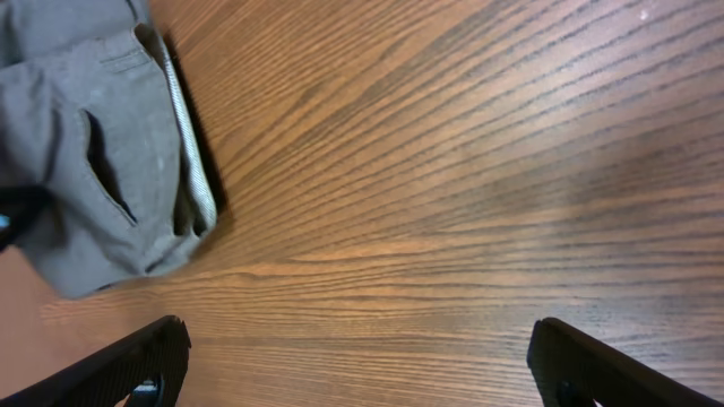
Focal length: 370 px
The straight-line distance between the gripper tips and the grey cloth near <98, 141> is 390 mm.
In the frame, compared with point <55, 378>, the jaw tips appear higher.
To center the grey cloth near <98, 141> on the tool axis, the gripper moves 265 mm left and 26 mm down.
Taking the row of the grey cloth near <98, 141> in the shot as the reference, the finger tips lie below it.
